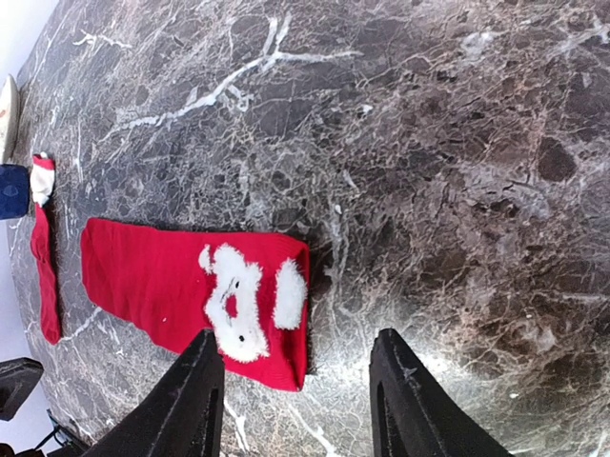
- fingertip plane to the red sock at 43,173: 247 mm.
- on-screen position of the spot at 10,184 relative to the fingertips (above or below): Above.
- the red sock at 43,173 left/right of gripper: Left.
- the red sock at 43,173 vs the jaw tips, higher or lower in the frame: Higher.
